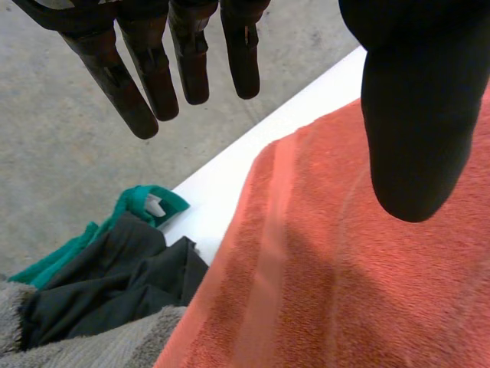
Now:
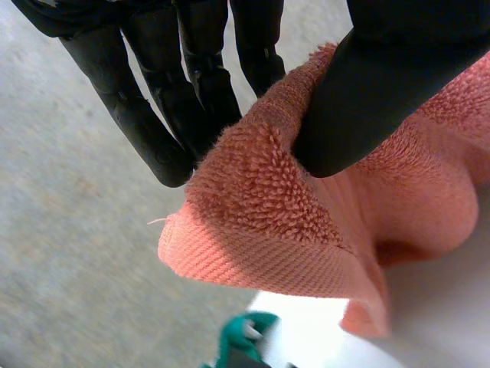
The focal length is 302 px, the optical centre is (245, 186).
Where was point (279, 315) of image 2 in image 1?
[193, 205]
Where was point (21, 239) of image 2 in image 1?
out of view
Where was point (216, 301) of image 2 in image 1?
[129, 181]
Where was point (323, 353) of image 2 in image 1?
[221, 234]
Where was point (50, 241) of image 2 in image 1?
out of view
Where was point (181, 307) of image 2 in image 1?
[88, 175]
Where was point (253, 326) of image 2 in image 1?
[157, 201]
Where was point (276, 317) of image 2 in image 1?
[189, 207]
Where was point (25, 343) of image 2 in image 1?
out of view
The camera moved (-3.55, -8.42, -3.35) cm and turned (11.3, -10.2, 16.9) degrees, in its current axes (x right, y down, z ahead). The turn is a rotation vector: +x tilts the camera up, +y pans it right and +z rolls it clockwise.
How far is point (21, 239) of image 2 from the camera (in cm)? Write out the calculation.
Match in image 1: out of view, so can't triangulate
Depth by eye ≈ 53.2 cm
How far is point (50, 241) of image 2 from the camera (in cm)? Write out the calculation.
Match in image 1: out of view, so can't triangulate
Depth by eye ≈ 54.4 cm
